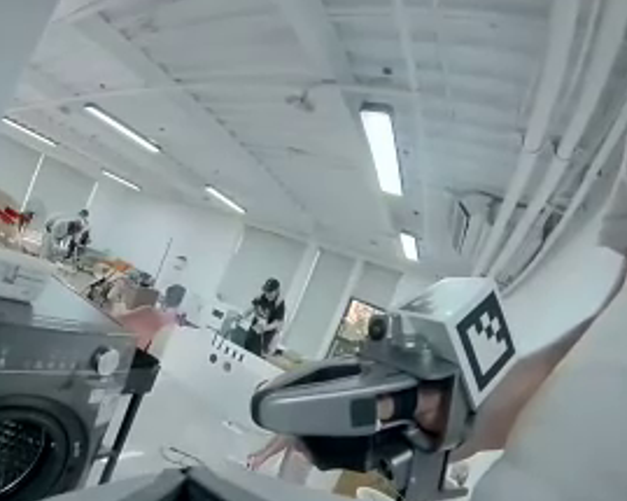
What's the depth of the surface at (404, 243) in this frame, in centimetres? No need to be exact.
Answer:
457 centimetres
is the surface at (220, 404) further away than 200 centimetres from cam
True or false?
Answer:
true
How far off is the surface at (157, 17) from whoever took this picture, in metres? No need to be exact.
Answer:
2.12 metres
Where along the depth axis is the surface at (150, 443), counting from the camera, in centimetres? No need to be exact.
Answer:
209 centimetres
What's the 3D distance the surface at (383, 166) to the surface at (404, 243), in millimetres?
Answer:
2053 millimetres
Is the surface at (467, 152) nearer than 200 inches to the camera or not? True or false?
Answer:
true
